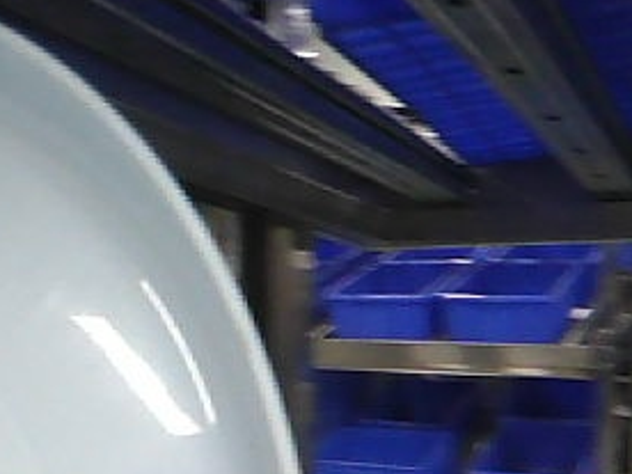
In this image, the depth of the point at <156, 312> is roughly 19.3 cm.
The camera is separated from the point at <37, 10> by 47.0 cm.
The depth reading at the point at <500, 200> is 101.0 cm.
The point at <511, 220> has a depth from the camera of 100.5 cm.
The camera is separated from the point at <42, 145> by 19.6 cm.
